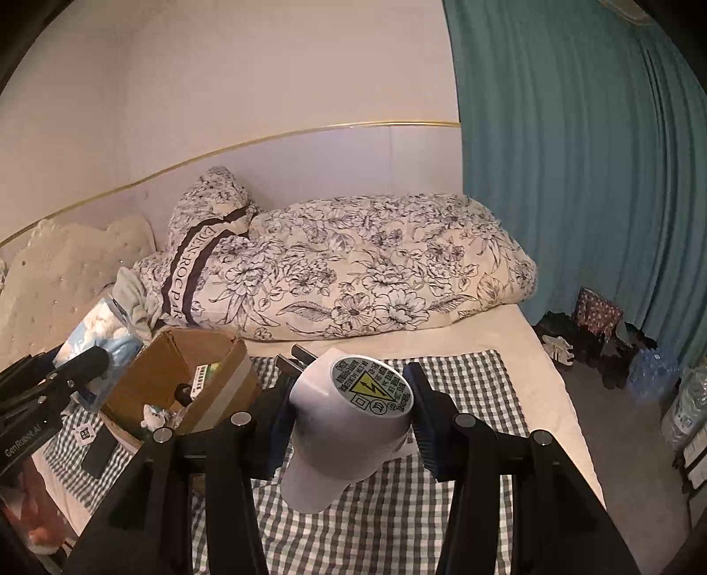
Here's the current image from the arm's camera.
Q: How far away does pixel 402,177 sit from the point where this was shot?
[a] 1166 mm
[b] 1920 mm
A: a
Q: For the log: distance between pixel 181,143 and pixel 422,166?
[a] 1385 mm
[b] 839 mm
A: a
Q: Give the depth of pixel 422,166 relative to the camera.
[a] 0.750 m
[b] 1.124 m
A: b
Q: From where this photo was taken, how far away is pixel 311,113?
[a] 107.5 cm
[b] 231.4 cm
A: a
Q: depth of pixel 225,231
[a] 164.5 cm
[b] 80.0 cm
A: b
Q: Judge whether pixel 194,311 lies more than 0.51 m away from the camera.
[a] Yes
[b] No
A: a
